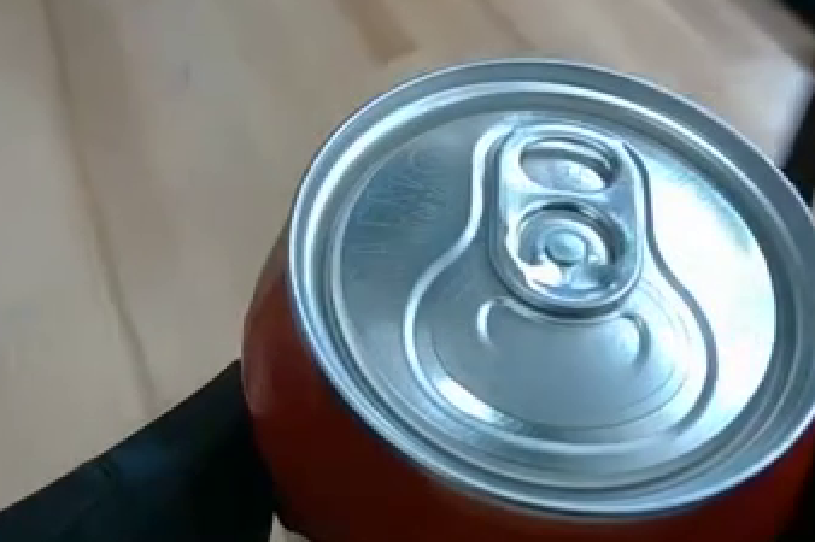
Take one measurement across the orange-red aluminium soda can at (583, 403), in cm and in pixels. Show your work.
Physical size ≈ 5.7 cm
Opposite edges: (257, 295), (804, 477)
Size in the image = sqrt((804 - 257)^2 + (477 - 295)^2) = 576 px
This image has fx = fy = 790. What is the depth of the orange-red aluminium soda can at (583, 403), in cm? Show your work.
Distance = focal length * physical size / size in the image = 790 * 5.7 / 576 = 7.8 cm
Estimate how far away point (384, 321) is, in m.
0.072
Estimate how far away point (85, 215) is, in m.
0.327
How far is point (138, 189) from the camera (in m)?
0.335
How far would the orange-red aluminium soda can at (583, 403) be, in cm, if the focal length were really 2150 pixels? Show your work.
Distance = focal length * physical size / size in the image = 2150 * 5.7 / 576 = 21.3 cm
